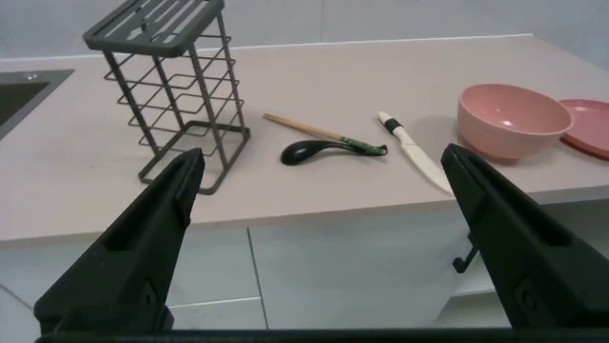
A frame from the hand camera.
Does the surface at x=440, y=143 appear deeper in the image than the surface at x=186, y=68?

no

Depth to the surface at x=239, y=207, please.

39.8 cm

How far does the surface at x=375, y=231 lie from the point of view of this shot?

44.5 cm

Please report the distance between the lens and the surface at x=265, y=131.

52.7 cm

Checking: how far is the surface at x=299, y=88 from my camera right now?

64.7 cm

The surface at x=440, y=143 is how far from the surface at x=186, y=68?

58.3 cm

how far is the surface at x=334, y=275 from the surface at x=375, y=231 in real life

12.8 cm

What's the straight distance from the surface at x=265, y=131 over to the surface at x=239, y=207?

17.3 cm

